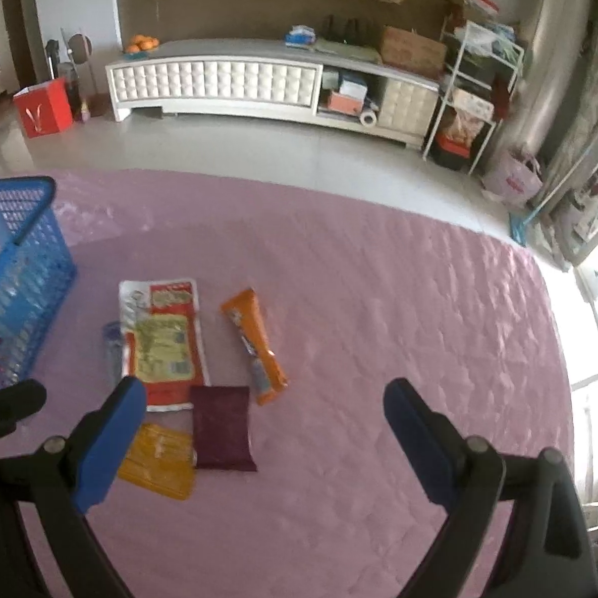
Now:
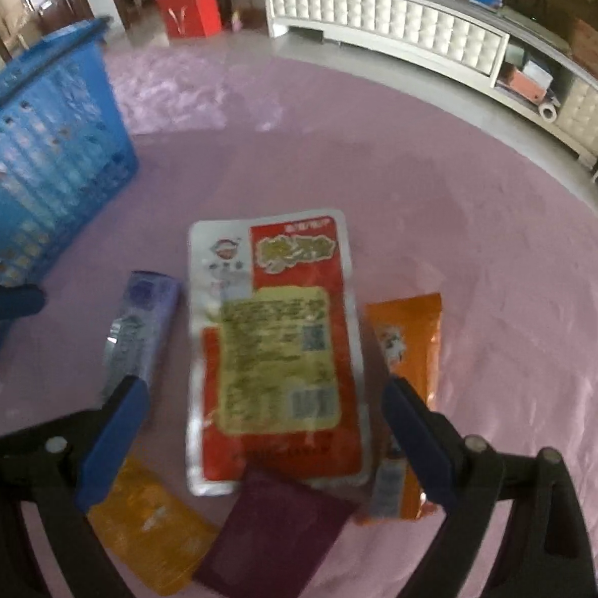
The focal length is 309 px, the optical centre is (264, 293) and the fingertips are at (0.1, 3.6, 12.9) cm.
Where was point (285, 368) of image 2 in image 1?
[166, 351]
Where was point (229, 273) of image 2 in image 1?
[139, 307]
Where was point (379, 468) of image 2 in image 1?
[251, 364]
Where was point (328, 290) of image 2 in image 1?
[187, 317]
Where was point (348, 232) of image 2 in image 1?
[199, 288]
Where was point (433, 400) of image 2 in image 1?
[266, 339]
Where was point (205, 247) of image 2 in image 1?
[127, 293]
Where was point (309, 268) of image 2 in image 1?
[178, 306]
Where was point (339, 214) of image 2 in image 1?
[193, 281]
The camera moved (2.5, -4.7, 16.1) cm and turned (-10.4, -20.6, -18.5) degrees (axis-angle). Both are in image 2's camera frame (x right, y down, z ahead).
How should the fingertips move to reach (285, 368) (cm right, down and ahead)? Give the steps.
Match in image 1: (166, 351)
Lens distortion: small
Corrected for the turn = (166, 351) rotated by (10.4, 20.6, 18.5) degrees = (275, 279)
Parallax in y = 279 − 368 = -89 px
Pixels from centre = 279 − 293 = -14 px
Depth = (focal length × move down − pixels from centre × move ahead) / parallax = (309 × (-4.7) − (-14) × 16.1) / (-89) = (-1452.3 − (-225.4)) / (-89) = -1226.9 / (-89) = 13.8 cm
Right of the camera = (x − centre x) × depth / focal length = (285 − 264) × 13.8 / 309 = 0.9 cm
Down from the camera = (y − centre y) × depth / focal length = (368 − 293) × 13.8 / 309 = 3.3 cm
Offset = (right, down, depth) − fingertips = (0.9, 3.3, 13.8) − (0.1, 3.6, 12.9) = (0.8, -0.3, 0.9) cm
Between the fingers? maybe
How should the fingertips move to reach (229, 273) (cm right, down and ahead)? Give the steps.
Match in image 1: (139, 307)
Lens distortion: too large to triangulate
Depth ≈ 16.4 cm
Right of the camera = (x − centre x) × depth / focal length = (229 − 264) × 16.4 / 309 = -1.9 cm
Down from the camera = (y − centre y) × depth / focal length = (273 − 293) × 16.4 / 309 = -1.1 cm
Offset = (right, down, depth) − fingertips = (-1.9, -1.1, 16.4) − (0.1, 3.6, 12.9) = (-2.0, -4.7, 3.5) cm
Between the fingers? no
